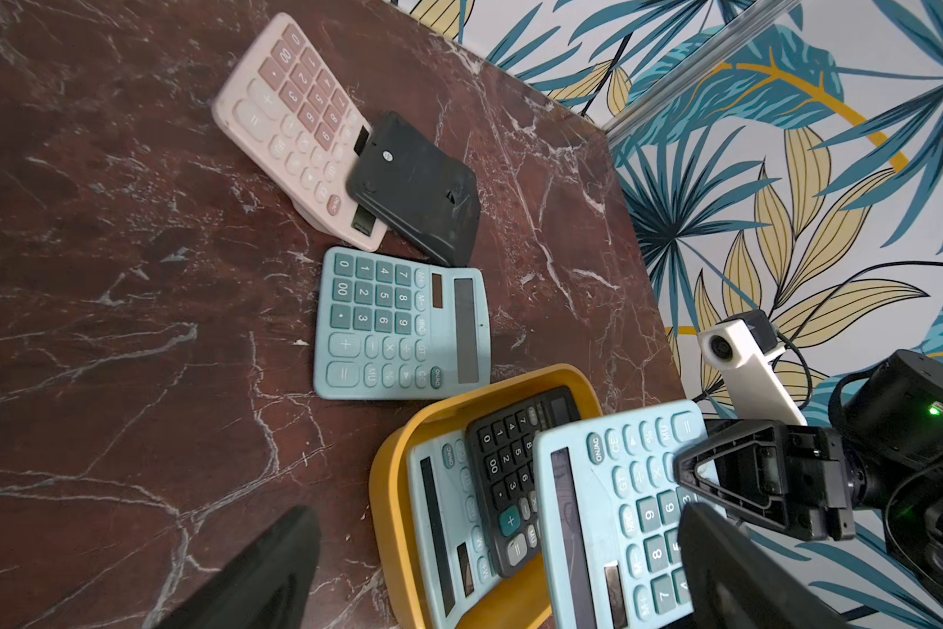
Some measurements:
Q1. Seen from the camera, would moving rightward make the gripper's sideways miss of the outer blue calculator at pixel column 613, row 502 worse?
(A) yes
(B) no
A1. (B) no

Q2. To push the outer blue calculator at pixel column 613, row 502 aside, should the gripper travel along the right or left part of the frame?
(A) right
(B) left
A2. (A) right

